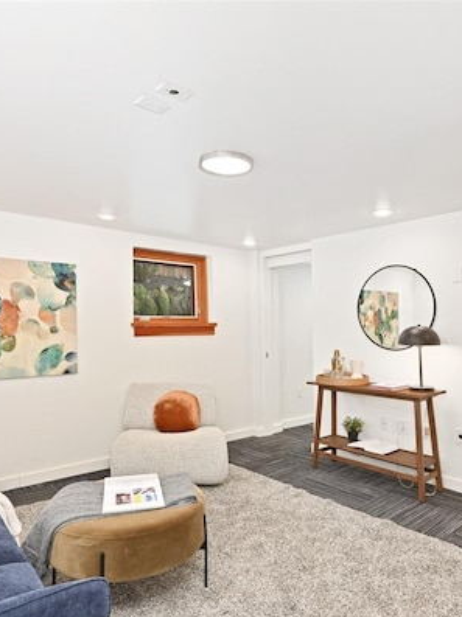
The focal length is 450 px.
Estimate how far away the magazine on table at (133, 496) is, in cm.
236.1
